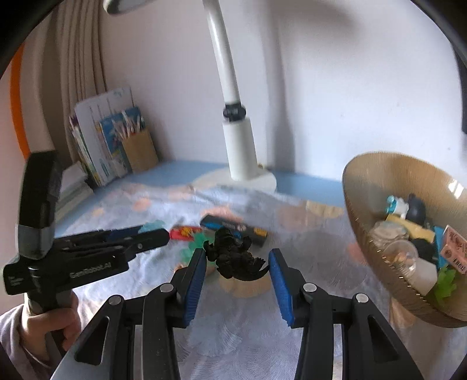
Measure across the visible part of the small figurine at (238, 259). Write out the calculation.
Real size ~ 4.7 cm
Opposite edges: (215, 233), (256, 279)
Size in pixels = sqrt((256 - 215)**2 + (279 - 233)**2) = 62 px
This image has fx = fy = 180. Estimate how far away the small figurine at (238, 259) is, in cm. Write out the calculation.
Depth = focal length * real size / size in pixels = 180 * 4.7 / 62 = 13.6 cm
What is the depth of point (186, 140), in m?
0.474
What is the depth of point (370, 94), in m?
0.184
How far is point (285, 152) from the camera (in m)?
0.336
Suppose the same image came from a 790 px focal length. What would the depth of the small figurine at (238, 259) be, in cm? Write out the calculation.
Depth = focal length * real size / size in pixels = 790 * 4.7 / 62 = 59.9 cm
